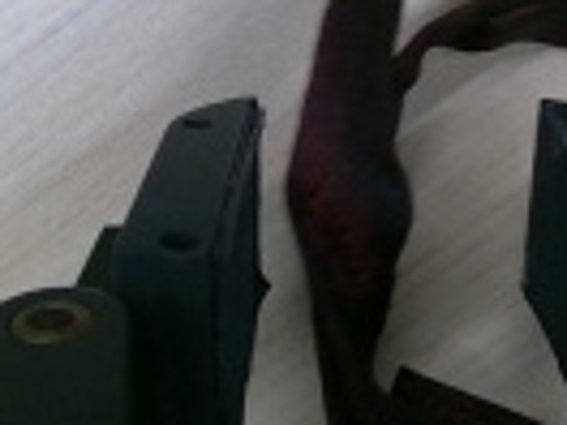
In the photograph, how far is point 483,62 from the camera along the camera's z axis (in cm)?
11.4

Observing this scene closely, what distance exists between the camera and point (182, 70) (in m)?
0.121

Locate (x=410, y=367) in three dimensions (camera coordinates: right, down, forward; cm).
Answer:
(1.6, 2.0, 11.9)

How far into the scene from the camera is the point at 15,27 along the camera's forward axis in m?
0.123

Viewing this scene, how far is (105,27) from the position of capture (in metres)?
0.122

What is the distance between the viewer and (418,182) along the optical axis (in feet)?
0.388

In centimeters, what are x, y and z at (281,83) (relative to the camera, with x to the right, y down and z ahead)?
(0.0, -1.7, 11.9)

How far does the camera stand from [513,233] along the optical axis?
0.117m

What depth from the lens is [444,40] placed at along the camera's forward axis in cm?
11.2

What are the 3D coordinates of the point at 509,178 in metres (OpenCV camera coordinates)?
(0.029, -0.004, 0.117)

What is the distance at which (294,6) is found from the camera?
0.118 m

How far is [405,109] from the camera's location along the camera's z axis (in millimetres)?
115
